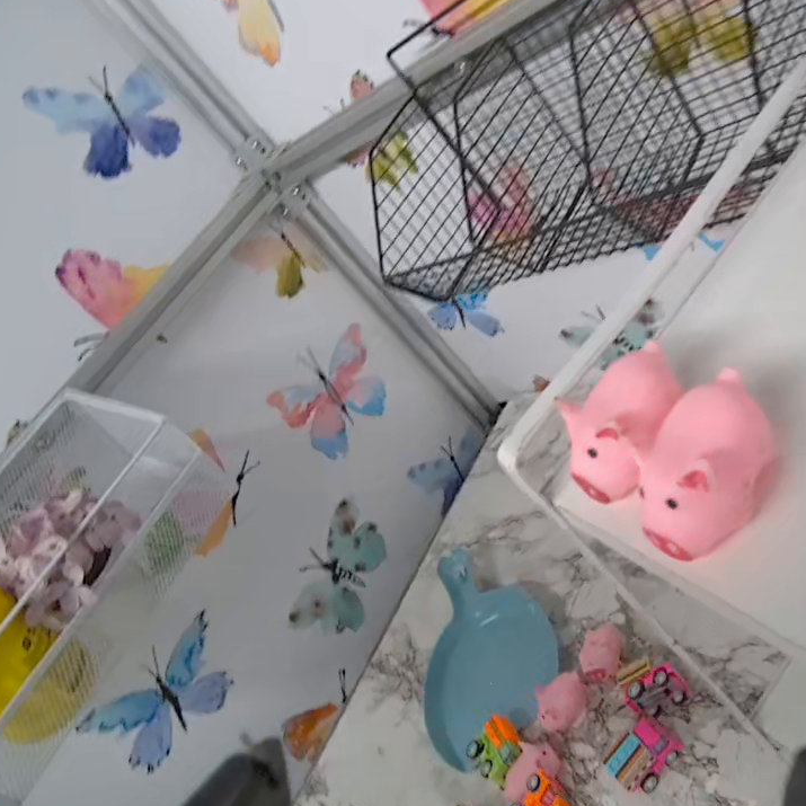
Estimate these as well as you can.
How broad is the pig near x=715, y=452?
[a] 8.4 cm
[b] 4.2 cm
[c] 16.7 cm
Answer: b
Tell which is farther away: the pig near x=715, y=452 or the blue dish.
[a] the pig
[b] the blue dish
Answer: b
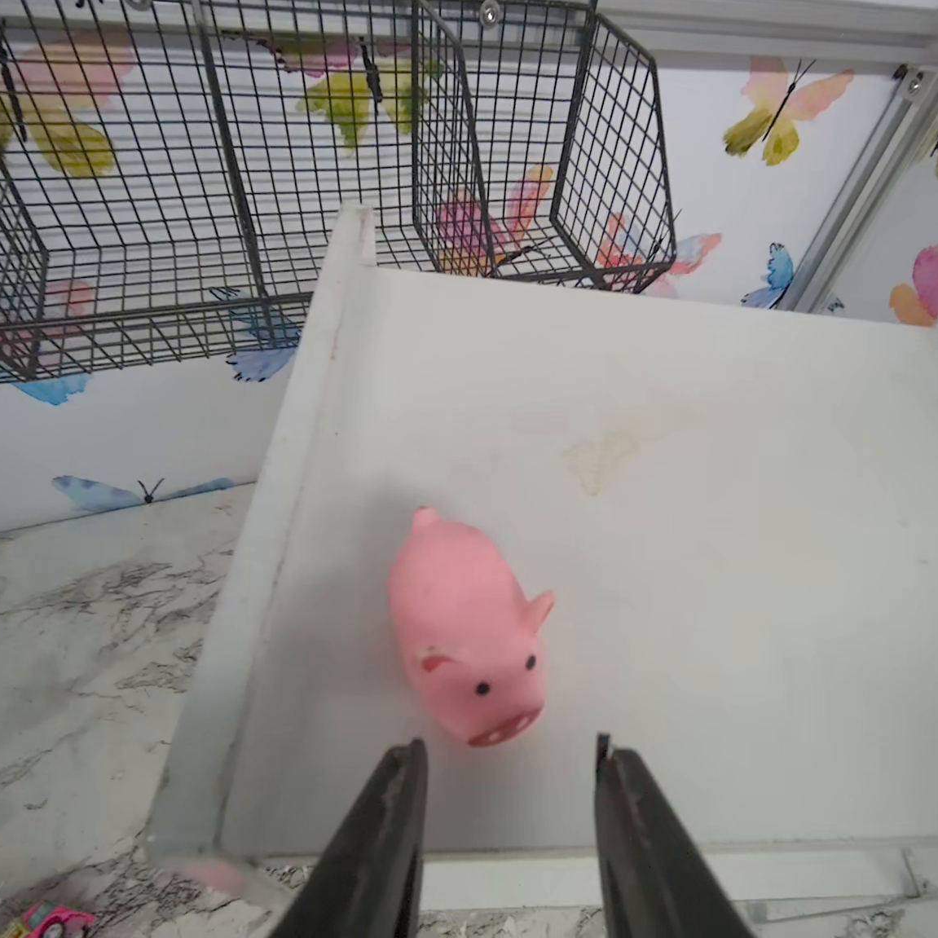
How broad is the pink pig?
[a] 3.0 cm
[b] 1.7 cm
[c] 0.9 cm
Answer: a
